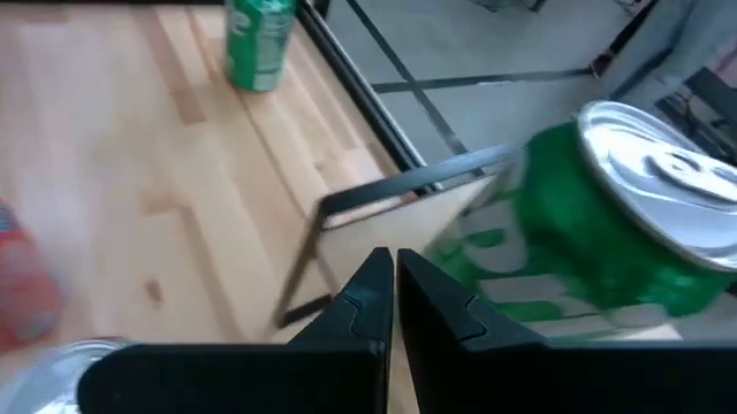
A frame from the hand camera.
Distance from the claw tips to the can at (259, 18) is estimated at 34.2 cm.
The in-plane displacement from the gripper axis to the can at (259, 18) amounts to 11.5 cm to the left and 9.7 cm up.
